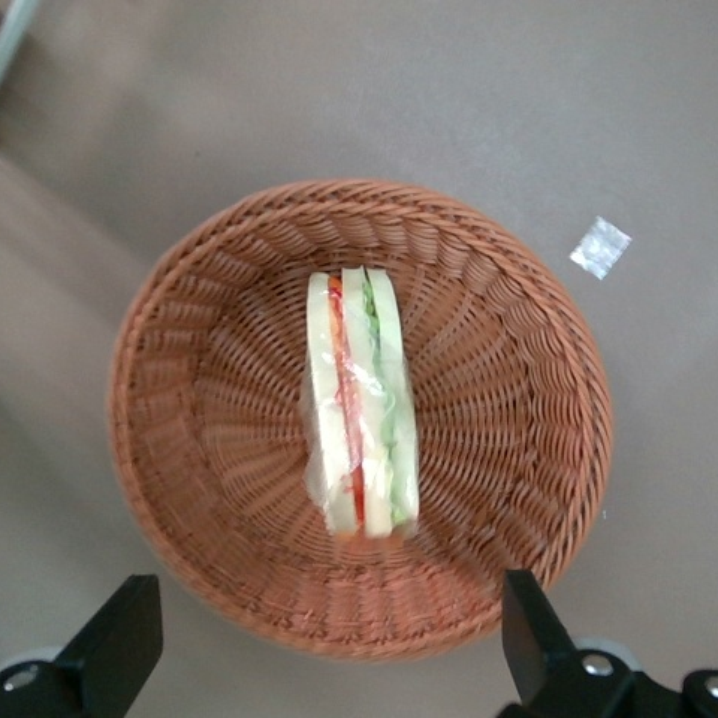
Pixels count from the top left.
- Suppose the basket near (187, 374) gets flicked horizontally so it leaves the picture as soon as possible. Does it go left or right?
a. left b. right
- a. left
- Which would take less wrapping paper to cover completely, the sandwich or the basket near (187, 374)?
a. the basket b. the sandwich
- b. the sandwich
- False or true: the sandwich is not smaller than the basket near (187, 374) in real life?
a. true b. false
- b. false
